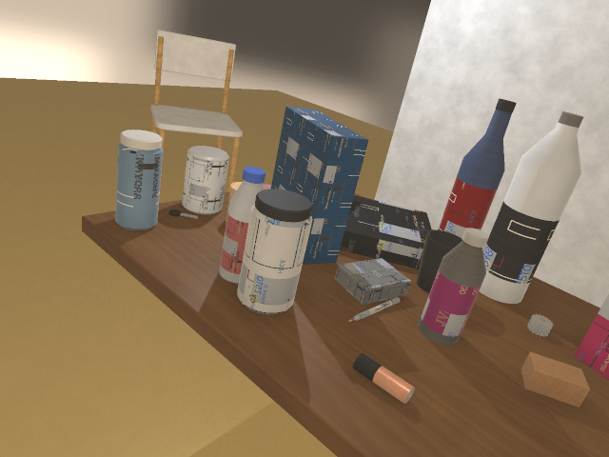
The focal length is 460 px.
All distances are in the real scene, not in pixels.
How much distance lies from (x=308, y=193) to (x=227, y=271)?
7.16 inches

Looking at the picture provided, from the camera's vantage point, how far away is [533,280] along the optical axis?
2.904 ft

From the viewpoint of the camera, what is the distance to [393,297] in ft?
2.341

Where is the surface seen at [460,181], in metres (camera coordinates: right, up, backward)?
(0.287, 0.087, -0.855)

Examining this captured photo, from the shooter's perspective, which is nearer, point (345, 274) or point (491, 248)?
point (345, 274)

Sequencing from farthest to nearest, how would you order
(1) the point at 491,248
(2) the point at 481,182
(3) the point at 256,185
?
(2) the point at 481,182, (1) the point at 491,248, (3) the point at 256,185

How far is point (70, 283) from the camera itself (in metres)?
1.734

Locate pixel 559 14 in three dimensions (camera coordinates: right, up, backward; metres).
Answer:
(0.593, 0.496, -1.077)

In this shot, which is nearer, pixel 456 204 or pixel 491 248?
pixel 491 248

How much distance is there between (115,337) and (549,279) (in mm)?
1313

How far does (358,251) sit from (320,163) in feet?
0.661

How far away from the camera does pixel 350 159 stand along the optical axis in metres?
0.700

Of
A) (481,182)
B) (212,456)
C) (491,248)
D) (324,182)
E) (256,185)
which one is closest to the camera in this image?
(256,185)

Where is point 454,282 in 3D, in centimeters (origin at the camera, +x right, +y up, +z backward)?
(19.3, -6.9, -59.6)

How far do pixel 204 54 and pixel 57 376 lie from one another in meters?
1.852

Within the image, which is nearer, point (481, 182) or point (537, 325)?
point (537, 325)

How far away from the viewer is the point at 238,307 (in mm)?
614

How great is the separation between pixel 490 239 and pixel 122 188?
602 millimetres

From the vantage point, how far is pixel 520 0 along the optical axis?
112.5cm

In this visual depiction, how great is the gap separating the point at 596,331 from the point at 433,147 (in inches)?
31.17

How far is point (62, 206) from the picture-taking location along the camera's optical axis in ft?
7.448

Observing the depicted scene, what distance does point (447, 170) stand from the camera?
4.345 ft

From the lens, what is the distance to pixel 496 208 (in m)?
1.255
